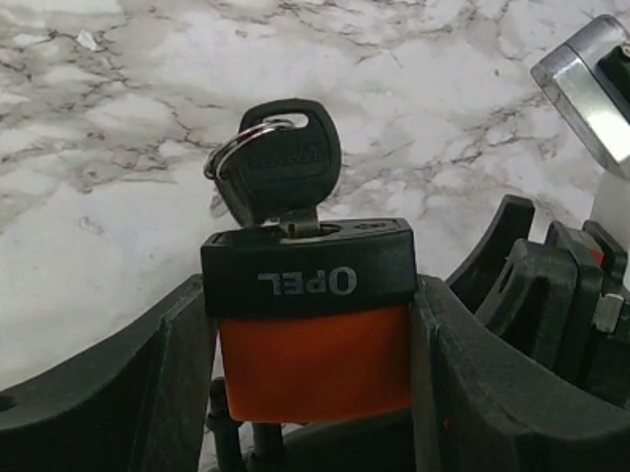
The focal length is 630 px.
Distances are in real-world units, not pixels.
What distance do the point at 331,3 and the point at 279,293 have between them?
1.100 feet

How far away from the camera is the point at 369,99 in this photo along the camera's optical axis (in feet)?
1.344

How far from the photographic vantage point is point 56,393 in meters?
0.081

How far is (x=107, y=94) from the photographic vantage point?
0.333 meters

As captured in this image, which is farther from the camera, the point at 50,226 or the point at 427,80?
the point at 427,80

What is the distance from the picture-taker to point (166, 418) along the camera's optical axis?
9.8 centimetres

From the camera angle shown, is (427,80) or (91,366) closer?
(91,366)

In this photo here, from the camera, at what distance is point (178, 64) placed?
356mm

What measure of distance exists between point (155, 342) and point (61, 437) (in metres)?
0.038

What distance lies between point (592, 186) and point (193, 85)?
32.1 centimetres

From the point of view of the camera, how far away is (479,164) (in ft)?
1.433

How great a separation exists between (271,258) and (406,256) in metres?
0.028

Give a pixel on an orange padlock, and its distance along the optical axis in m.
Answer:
(311, 374), 0.134 m

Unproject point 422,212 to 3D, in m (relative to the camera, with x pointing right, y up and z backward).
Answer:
(0.070, 0.016, -0.402)

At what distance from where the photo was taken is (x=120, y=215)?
0.318 m

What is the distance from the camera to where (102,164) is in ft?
1.055

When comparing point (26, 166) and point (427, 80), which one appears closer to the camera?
point (26, 166)

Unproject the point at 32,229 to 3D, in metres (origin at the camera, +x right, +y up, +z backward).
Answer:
(-0.133, 0.003, -0.299)
